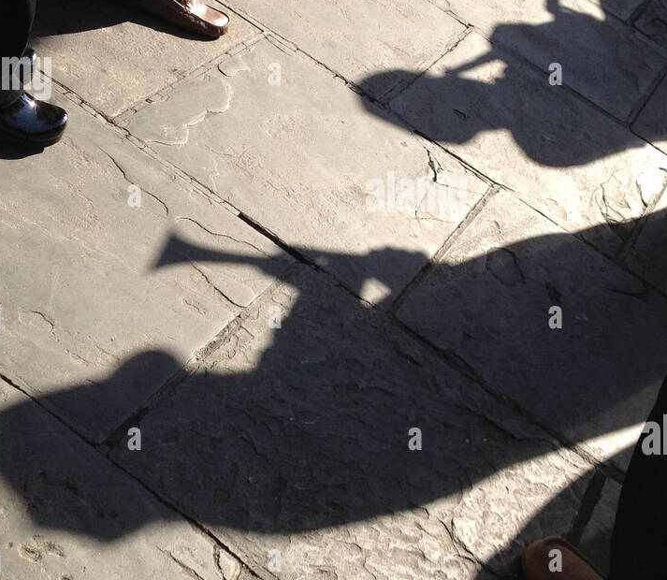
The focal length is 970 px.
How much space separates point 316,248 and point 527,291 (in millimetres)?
720

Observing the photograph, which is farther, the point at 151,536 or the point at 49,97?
the point at 49,97

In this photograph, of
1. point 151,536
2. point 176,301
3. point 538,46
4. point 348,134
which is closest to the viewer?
point 151,536

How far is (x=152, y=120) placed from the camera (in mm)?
3143

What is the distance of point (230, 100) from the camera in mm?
3326

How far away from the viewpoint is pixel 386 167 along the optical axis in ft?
11.0

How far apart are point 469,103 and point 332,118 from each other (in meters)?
0.66

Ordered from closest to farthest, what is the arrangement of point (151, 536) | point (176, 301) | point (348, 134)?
point (151, 536)
point (176, 301)
point (348, 134)

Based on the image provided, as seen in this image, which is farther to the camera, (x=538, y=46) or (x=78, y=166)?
(x=538, y=46)

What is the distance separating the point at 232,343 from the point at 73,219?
565mm

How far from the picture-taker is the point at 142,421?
2401 millimetres

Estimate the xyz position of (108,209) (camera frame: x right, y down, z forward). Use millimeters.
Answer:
(-637, -232, 2814)

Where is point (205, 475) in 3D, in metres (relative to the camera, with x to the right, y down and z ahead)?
(-0.30, 0.44, 2.36)

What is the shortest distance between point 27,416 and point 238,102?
1.43m

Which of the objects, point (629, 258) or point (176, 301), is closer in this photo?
point (176, 301)

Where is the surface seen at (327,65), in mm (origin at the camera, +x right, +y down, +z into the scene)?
(-21, -846, 3629)

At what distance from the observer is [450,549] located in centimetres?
244

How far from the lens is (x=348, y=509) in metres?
2.41

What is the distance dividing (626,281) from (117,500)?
1.96 metres

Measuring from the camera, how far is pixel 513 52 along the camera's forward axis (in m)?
4.18

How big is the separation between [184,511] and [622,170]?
2.38 metres

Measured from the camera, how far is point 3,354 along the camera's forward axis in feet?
7.86

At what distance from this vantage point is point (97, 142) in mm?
2984
